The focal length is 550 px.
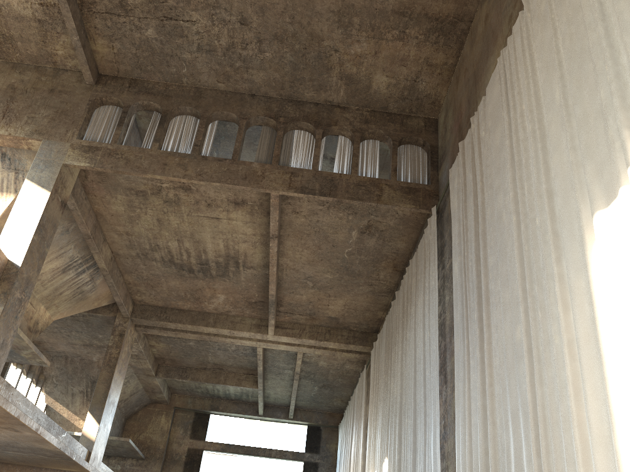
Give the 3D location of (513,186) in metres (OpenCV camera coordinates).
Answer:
(2.52, -0.61, 7.15)

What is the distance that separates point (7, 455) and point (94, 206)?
23.0 ft

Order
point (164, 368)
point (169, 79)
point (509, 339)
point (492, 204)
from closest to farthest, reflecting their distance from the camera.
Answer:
point (509, 339) < point (492, 204) < point (169, 79) < point (164, 368)

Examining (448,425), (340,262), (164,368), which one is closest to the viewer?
(448,425)

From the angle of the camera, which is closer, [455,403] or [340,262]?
[455,403]

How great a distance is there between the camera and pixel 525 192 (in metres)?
6.86

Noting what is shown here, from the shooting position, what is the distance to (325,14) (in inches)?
462

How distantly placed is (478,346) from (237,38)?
333 inches

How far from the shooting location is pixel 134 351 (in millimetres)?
20107

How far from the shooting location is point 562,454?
15.9 feet

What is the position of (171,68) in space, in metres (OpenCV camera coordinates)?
(-3.25, -3.76, 13.15)

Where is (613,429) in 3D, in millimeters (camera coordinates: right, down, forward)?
(2288, 1468, 4071)

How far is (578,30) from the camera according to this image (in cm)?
610

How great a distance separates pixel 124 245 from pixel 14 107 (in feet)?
14.0

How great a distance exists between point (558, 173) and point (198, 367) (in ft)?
62.3

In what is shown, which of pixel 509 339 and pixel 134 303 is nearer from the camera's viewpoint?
pixel 509 339

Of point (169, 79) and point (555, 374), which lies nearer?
point (555, 374)

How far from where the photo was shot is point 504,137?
791 centimetres

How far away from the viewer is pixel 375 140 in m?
13.5

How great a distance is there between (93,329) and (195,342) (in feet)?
11.8

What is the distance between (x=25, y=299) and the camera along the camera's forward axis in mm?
10574

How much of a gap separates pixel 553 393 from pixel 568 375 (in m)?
0.41

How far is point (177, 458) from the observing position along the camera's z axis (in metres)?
24.1
